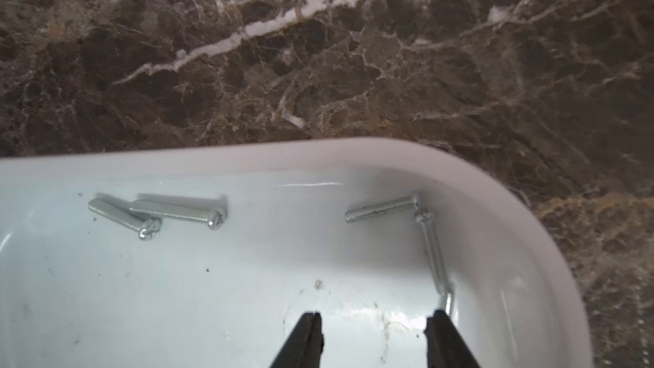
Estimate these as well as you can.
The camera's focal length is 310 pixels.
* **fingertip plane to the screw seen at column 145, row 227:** 4.9 cm.
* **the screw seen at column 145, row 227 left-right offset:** Left: 10.3 cm.
